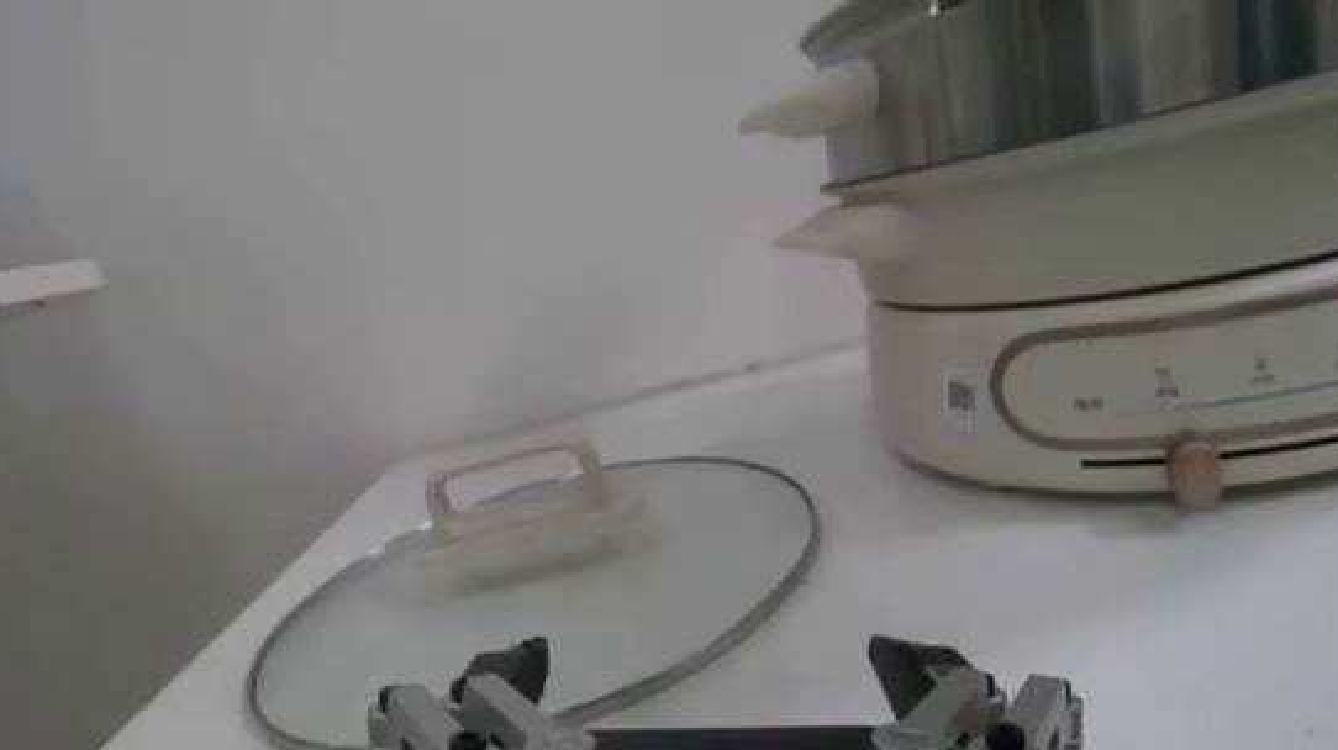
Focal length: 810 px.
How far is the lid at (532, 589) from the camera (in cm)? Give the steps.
Real size ≈ 29.0 cm
Edge pixels: (270, 636), (814, 539)
Size in the image = sqrt((814 - 270)^2 + (636 - 539)^2) = 553 px
Depth = focal length * real size / size in the image = 810 * 29.0 / 553 = 42.5 cm
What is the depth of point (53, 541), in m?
0.806
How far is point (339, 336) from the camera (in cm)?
74.0
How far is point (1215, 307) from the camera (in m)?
0.288
